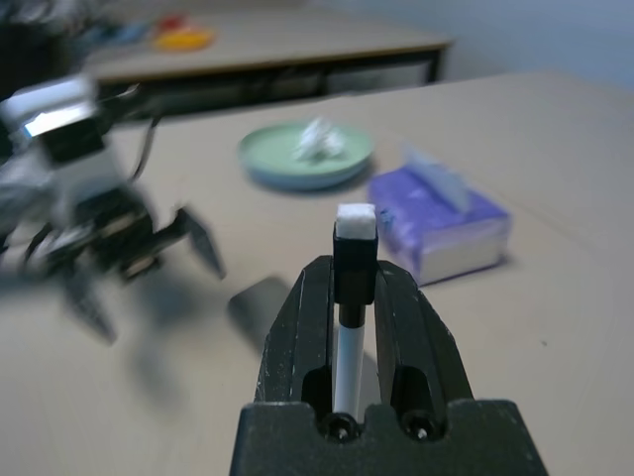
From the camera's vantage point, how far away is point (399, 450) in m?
0.057

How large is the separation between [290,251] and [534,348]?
236 millimetres

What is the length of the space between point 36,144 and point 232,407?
0.676 ft

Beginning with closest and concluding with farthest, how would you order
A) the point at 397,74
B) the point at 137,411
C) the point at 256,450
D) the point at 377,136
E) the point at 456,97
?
the point at 256,450 < the point at 137,411 < the point at 377,136 < the point at 456,97 < the point at 397,74

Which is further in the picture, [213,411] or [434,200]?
[434,200]

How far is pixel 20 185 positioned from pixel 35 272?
0.115 metres

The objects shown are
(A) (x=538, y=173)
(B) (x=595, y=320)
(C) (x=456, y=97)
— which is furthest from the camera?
(C) (x=456, y=97)

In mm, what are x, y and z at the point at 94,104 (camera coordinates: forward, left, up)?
(238, 135, 83)

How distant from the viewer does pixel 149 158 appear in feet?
1.958

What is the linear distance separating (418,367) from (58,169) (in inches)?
9.81

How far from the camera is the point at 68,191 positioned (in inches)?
10.08

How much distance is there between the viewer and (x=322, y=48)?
1.315 m

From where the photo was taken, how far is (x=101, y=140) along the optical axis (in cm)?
24.5

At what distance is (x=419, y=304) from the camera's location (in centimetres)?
10.0

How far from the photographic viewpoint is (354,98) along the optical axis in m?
0.852

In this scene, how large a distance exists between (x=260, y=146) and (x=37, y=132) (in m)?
0.389

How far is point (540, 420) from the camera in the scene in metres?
0.262

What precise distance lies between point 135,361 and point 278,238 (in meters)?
0.189

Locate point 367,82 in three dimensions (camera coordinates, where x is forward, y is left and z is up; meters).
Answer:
(2.038, -0.282, 0.814)

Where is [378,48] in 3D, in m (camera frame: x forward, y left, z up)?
(1.332, -0.225, 0.652)

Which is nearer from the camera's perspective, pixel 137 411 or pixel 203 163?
pixel 137 411

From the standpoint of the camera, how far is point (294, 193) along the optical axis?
0.505 meters

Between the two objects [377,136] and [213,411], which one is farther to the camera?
[377,136]
